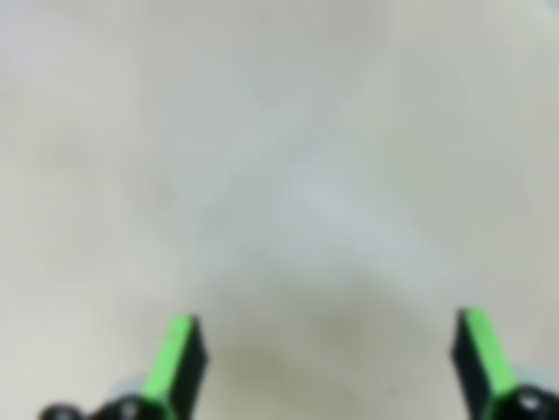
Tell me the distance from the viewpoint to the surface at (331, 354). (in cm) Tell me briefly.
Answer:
Roughly 26 centimeters from the viewpoint.
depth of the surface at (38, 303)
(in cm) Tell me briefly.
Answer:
26 centimeters from the camera.
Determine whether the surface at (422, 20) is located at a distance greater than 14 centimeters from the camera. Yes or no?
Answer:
Yes.
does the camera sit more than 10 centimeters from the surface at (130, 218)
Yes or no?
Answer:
Yes.
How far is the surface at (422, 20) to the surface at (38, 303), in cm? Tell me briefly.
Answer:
Roughly 32 centimeters in a straight line.
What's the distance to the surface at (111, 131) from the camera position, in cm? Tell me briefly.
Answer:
27 centimeters from the camera.
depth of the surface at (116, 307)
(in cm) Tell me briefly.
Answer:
About 26 centimeters.
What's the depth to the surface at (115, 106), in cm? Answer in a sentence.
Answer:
I'd say 27 centimeters.
